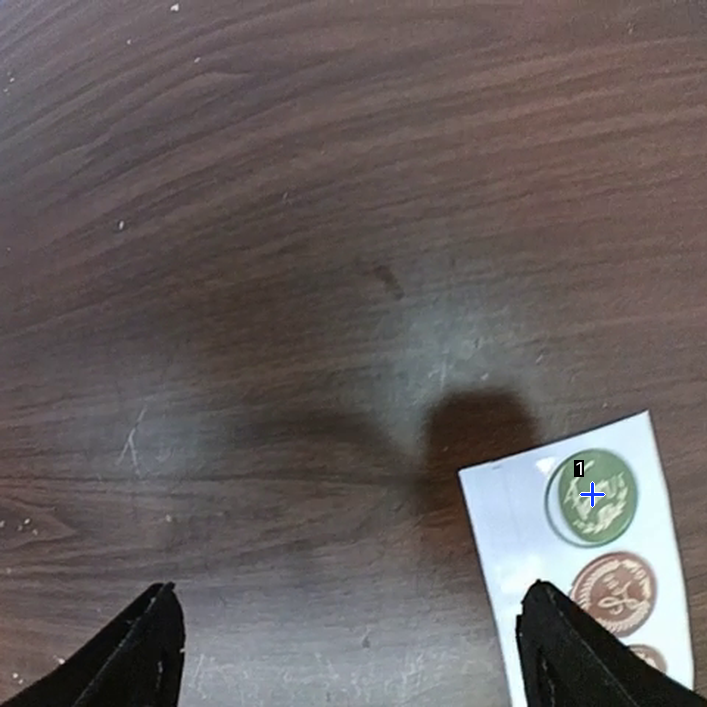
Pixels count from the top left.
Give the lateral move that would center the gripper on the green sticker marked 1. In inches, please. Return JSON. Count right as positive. {"right_in": 3.1}
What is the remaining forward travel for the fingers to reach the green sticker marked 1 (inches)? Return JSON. {"value_in": 2.0}
